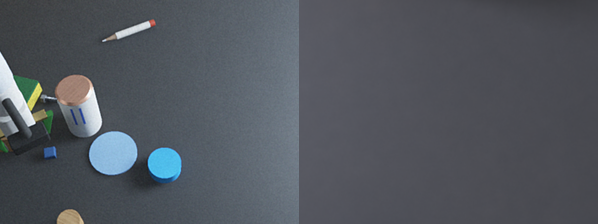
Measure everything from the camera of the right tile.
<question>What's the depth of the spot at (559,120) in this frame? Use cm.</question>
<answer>I'd estimate 17.6 centimeters.</answer>
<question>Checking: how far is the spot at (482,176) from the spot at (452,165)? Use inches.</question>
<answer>Around 0.6 inches, point to point.</answer>
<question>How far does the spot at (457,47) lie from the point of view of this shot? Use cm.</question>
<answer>17.1 centimeters, roughly.</answer>
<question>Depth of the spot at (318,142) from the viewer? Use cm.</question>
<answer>The camera is 16.1 centimeters from the spot at (318,142).</answer>
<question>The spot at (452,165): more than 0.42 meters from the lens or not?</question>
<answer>No.</answer>
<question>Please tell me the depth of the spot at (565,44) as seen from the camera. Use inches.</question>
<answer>7.0 inches or so.</answer>
